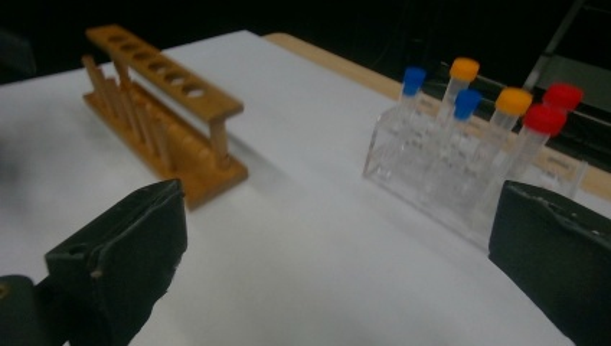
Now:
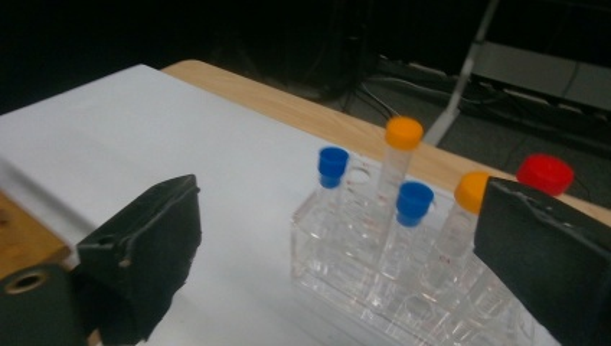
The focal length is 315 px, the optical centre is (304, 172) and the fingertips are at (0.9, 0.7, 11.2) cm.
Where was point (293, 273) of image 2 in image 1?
[365, 172]
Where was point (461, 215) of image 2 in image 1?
[501, 116]
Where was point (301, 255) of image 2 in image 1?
[376, 153]
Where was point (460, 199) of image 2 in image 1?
[500, 105]
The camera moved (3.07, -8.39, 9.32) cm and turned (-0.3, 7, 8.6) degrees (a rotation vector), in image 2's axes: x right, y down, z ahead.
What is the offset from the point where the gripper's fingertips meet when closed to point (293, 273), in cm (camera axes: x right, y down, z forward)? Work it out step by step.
In image 1: (365, 172)
Lens distortion: small
With the camera's turn undone = (365, 172) rotated by (0.3, -7, -8.6) degrees = (325, 164)
Shift in y = 164 - 273 = -109 px
Pixels from centre = 164 - 172 = -8 px
Depth = (focal length × move down - pixels from centre × move ahead) / shift = (315 × (-8.39) - (-8) × 9.32) / (-109) = (-2642.85 - (-74.56)) / (-109) = -2568.29 / (-109) = 23.6 cm
Right of the camera = (x - centre x) × depth / focal length = (293 - 304) × 23.6 / 315 = -0.8 cm
Down from the camera = (y - centre y) × depth / focal length = (273 - 172) × 23.6 / 315 = 7.6 cm
From the fingertips = (right, down, depth) - fingertips = (-0.8, 7.6, 23.6) - (0.9, 0.7, 11.2) = (-1.7, 6.9, 12.4) cm
Between the fingers? no
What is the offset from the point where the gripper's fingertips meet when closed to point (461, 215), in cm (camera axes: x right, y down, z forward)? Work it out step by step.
In image 1: (501, 116)
Lens distortion: small
With the camera's turn undone = (501, 116) rotated by (0.3, -7, -8.6) degrees = (442, 94)
Shift in y = 94 - 215 = -121 px
Pixels from centre = 94 - 172 = -78 px
Depth = (focal length × move down - pixels from centre × move ahead) / shift = (315 × (-8.39) - (-78) × 9.32) / (-121) = (-2642.85 - (-726.96)) / (-121) = -1915.89 / (-121) = 15.8 cm
Right of the camera = (x - centre x) × depth / focal length = (461 - 304) × 15.8 / 315 = 7.9 cm
Down from the camera = (y - centre y) × depth / focal length = (215 - 172) × 15.8 / 315 = 2.2 cm
From the fingertips = (right, down, depth) - fingertips = (7.9, 2.2, 15.8) - (0.9, 0.7, 11.2) = (7.0, 1.5, 4.6) cm
Between the fingers? no
